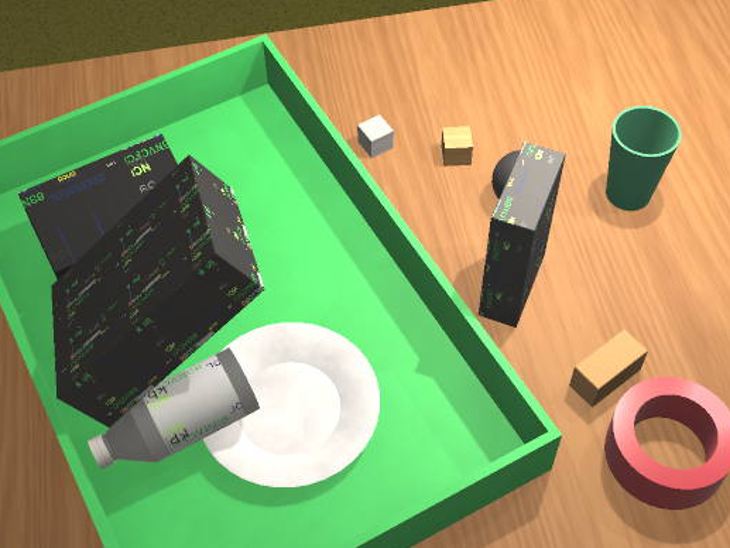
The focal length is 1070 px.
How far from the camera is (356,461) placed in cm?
104.0

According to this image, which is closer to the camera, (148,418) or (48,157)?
(148,418)

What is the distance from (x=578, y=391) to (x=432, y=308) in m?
0.17

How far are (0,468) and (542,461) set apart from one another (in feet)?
1.71

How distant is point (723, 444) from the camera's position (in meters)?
1.00

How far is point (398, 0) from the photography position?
2.80 metres

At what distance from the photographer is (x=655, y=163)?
112.6cm

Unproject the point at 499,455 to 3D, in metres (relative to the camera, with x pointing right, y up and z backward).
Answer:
(0.129, -0.174, -1.042)

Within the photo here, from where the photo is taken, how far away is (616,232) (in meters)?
1.19

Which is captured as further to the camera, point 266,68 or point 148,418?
point 266,68

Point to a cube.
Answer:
(376, 136)

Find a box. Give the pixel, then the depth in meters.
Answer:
[151,293], 0.942 meters

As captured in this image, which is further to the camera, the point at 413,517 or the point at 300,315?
the point at 300,315

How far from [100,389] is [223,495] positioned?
0.16m

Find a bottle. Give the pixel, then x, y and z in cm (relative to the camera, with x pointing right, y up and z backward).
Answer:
(180, 413), at (-17.0, -12.8, -98.4)

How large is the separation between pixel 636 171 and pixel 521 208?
20.6 cm

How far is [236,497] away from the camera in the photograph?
40.18 inches

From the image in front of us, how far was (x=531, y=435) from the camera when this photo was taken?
102.0 centimetres

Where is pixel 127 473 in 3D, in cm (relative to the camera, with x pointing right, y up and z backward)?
(-22.9, -19.3, -103.5)

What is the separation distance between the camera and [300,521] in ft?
3.30
